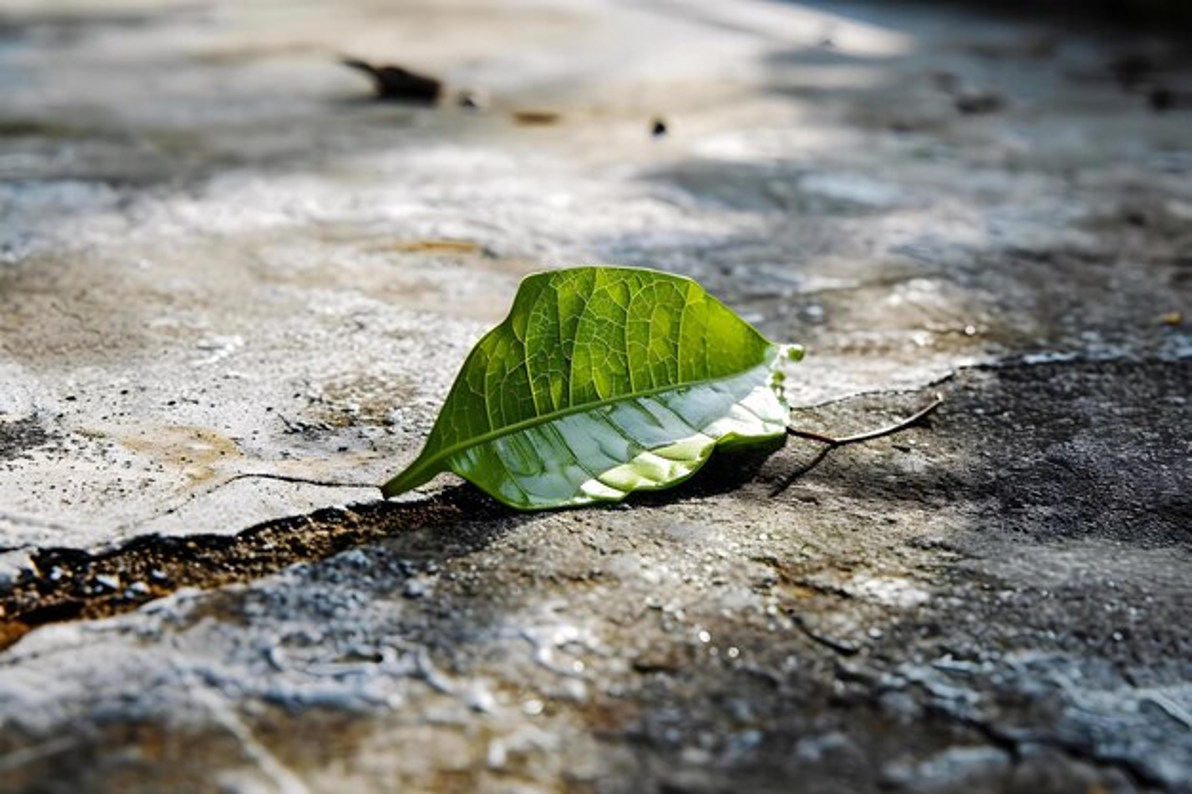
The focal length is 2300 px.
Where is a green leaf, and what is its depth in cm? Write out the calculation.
Pixel: (604, 393)
Edge pixels: (383, 488), (798, 351)
Size in the image = sqrt((798 - 383)**2 + (488 - 351)**2) = 437 px
Real size ~ 8.3 cm
Distance from the camera = focal length * real size / size in the image = 2300 * 8.3 / 437 = 43.7 cm
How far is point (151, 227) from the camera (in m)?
0.599
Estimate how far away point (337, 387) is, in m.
0.485
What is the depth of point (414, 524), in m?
0.423
